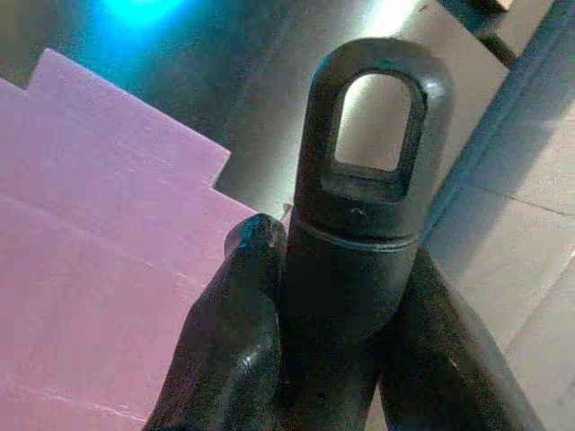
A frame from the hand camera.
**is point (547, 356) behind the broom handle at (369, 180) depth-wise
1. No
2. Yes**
2. Yes

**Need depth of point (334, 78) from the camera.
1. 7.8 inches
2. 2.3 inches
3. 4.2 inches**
2. 2.3 inches

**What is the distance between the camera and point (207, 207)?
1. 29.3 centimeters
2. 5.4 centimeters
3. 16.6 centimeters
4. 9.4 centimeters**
1. 29.3 centimeters

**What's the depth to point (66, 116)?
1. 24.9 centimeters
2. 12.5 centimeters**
1. 24.9 centimeters

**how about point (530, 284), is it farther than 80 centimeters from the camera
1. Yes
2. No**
2. No

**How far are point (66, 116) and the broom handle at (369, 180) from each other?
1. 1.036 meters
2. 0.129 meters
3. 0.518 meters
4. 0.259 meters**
4. 0.259 meters

